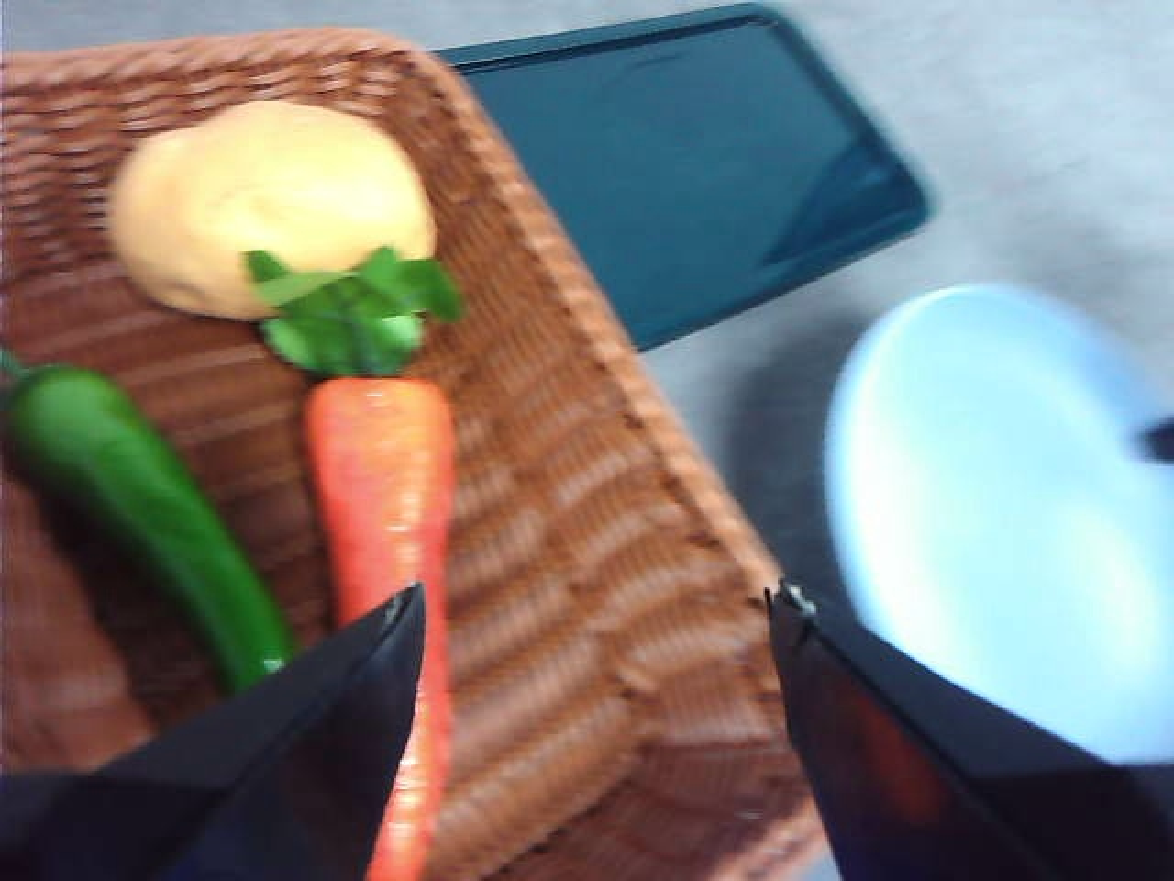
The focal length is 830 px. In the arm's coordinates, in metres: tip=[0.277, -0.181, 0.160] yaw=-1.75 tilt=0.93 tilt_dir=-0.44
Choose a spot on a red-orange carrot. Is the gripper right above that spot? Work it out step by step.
Red-orange carrot: pixel (382, 496)
Where the gripper would land: (449, 759)
Gap right in the image ≈ -0.032 m
Gap up in the image ≈ 0.063 m
Image right, in the arm's axes = (cos(yaw), sin(yaw)) = (cos(-1.75), sin(-1.75)) = (-0.178, -0.984)
Image up, in the arm's axes = (-sin(yaw), cos(yaw)) = (0.984, -0.178)
Move = gap right × image right + gap up × image up = -0.032 × (-0.178, -0.984) + 0.063 × (0.984, -0.178) = (0.068, 0.020) m
Target = tip + move = (0.277, -0.181) + (0.068, 0.020) = (0.345, -0.161) m
Length of the move = √(0.068² + 0.020²) = 0.071 m
Lined up (within 0.02 m)? 0.071 ≥ 0.02, so no
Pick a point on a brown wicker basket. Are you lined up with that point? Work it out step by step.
Brown wicker basket: pixel (606, 478)
Where the gripper would land: (449, 759)
Gap right in the image ≈ 0.038 m
Gap up in the image ≈ 0.083 m
Image right, in the arm's axes = (cos(yaw), sin(yaw)) = (cos(-1.75), sin(-1.75)) = (-0.178, -0.984)
Image up, in the arm's axes = (-sin(yaw), cos(yaw)) = (0.984, -0.178)
Move = gap right × image right + gap up × image up = 0.038 × (-0.178, -0.984) + 0.083 × (0.984, -0.178) = (0.075, -0.052) m
Target = tip + move = (0.277, -0.181) + (0.075, -0.052) = (0.352, -0.233) m
Length of the move = √(0.075² + (-0.052)²) = 0.091 m
Lined up (within 0.02 m)? 0.091 ≥ 0.02, so no
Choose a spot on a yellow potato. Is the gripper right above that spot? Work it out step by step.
Yellow potato: pixel (266, 202)
Where the gripper would land: (449, 759)
Gap right in the image ≈ -0.076 m
Gap up in the image ≈ 0.137 m
Image right, in the arm's axes = (cos(yaw), sin(yaw)) = (cos(-1.75), sin(-1.75)) = (-0.178, -0.984)
Image up, in the arm's axes = (-sin(yaw), cos(yaw)) = (0.984, -0.178)
Move = gap right × image right + gap up × image up = -0.076 × (-0.178, -0.984) + 0.137 × (0.984, -0.178) = (0.148, 0.050) m
Target = tip + move = (0.277, -0.181) + (0.148, 0.050) = (0.425, -0.131) m
Length of the move = √(0.148² + 0.050²) = 0.156 m
Lined up (within 0.02 m)? 0.156 ≥ 0.02, so no
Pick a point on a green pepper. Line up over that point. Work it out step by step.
Green pepper: pixel (138, 514)
Where the gripper would land: (449, 759)
Gap right in the image ≈ -0.092 m
Gap up in the image ≈ 0.051 m
Image right, in the arm's axes = (cos(yaw), sin(yaw)) = (cos(-1.75), sin(-1.75)) = (-0.178, -0.984)
Image up, in the arm's axes = (-sin(yaw), cos(yaw)) = (0.984, -0.178)
Move = gap right × image right + gap up × image up = -0.092 × (-0.178, -0.984) + 0.051 × (0.984, -0.178) = (0.067, 0.081) m
Target = tip + move = (0.277, -0.181) + (0.067, 0.081) = (0.344, -0.100) m
Length of the move = √(0.067² + 0.081²) = 0.105 m
Already lined up (within 0.02 m)? 0.105 ≥ 0.02, so no
